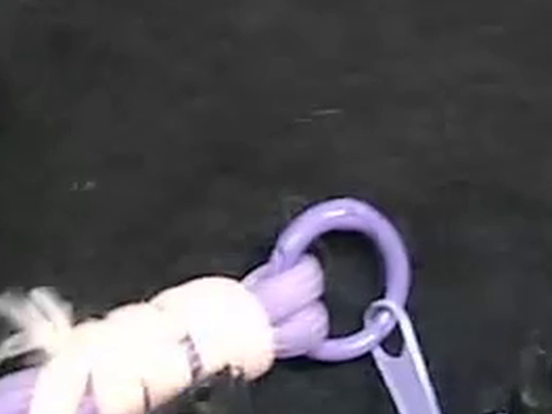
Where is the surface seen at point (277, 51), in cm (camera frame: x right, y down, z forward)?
(0.0, -2.5, 15.4)

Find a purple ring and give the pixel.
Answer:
(341, 249)

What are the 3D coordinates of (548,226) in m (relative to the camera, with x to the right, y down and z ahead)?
(0.046, 0.003, 0.157)

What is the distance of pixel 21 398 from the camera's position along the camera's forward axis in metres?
0.125

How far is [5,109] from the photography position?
14.5 centimetres

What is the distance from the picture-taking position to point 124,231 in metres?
0.147

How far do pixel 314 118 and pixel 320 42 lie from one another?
12 mm

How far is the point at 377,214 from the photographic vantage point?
148 mm

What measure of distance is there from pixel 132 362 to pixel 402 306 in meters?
0.044

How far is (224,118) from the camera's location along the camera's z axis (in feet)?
0.496

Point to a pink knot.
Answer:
[105,360]

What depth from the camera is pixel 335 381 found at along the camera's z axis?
149 mm

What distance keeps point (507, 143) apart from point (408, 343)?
0.124 ft

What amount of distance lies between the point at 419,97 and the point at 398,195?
1.7 cm

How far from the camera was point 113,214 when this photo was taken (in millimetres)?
147

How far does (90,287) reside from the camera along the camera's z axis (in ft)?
0.476
